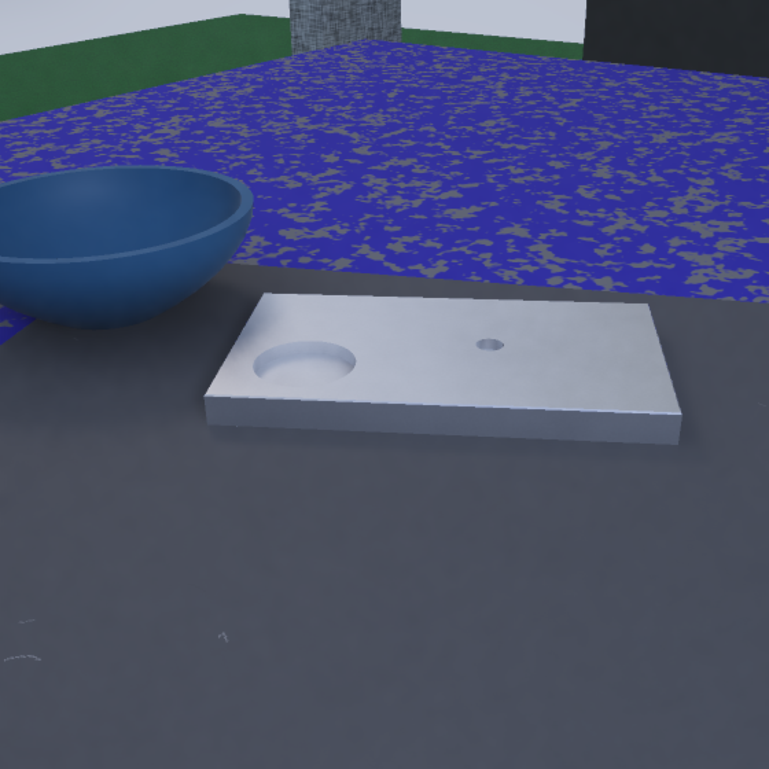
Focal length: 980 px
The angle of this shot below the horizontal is 28°.
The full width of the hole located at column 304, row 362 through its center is 3.5 centimeters.
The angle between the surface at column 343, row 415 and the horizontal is 90°.
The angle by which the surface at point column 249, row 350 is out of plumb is 90°.
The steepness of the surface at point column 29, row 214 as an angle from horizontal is 59°.
